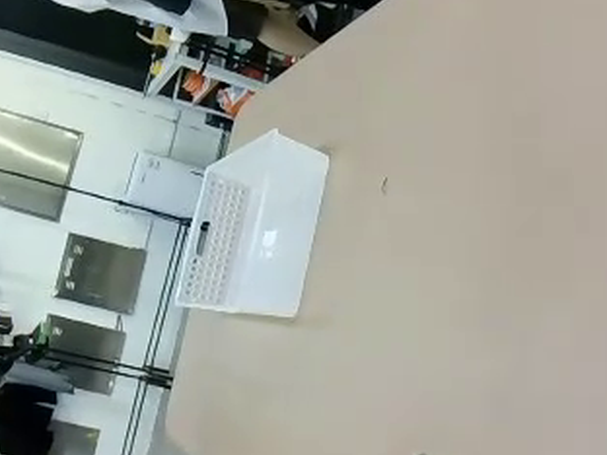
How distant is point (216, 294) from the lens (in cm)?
101.0

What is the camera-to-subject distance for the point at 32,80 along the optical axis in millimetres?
4169

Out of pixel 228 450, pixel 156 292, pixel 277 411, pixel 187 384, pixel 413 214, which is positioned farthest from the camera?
pixel 156 292

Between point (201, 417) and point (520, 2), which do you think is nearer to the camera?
point (520, 2)

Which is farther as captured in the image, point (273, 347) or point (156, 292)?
point (156, 292)

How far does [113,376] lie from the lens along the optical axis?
409.1 cm

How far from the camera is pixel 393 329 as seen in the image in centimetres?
59.1

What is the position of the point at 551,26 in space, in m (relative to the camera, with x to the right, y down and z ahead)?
(0.188, -0.150, 0.497)

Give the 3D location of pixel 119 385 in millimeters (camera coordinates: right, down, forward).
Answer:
(-1098, 958, 4096)

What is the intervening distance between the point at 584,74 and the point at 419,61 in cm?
24.0

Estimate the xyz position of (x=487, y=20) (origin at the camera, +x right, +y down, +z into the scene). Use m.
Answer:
(0.160, -0.176, 0.578)

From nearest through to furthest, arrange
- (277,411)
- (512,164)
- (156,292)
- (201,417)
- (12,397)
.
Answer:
(512,164)
(277,411)
(201,417)
(12,397)
(156,292)

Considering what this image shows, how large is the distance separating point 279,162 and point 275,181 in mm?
22

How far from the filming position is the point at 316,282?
0.753 metres

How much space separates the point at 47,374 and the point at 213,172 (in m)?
3.328

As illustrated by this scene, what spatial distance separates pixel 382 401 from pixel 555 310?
20.0cm

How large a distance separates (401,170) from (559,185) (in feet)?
0.712

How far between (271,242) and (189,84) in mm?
2884

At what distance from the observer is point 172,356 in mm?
4245

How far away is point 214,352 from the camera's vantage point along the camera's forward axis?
3.269 ft

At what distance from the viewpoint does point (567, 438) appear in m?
0.383

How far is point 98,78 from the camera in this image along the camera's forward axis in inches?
170.16

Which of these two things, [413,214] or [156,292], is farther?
[156,292]
